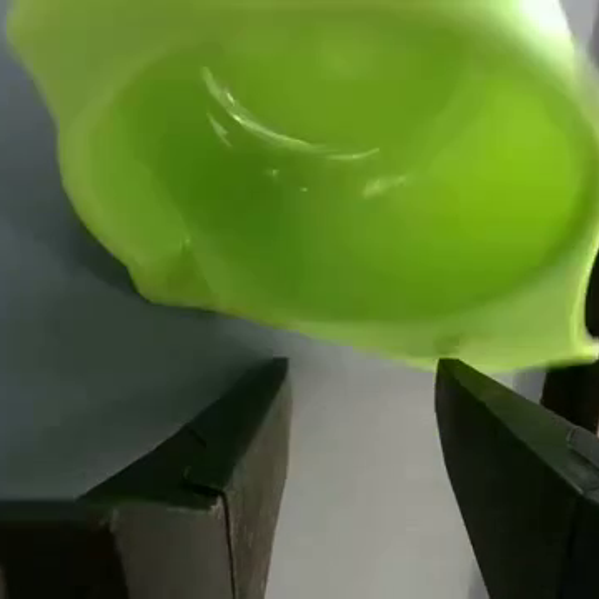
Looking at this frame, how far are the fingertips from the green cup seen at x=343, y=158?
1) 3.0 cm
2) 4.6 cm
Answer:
2
